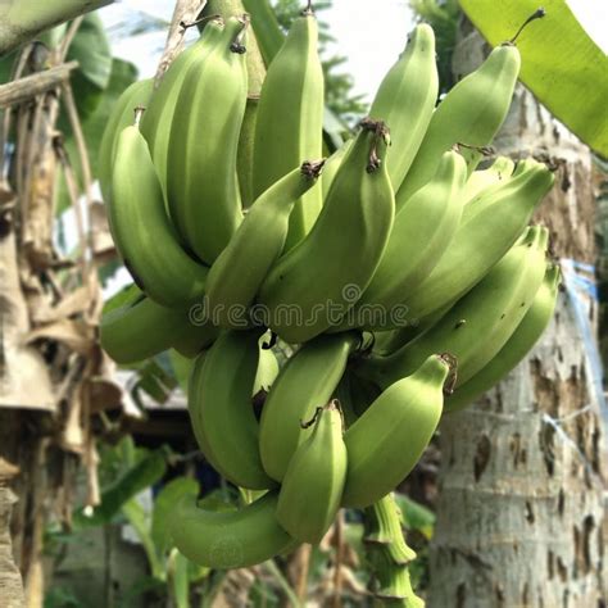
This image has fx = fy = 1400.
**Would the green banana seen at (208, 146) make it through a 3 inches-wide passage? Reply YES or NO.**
YES.

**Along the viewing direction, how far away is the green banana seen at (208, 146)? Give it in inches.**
32.4 inches.

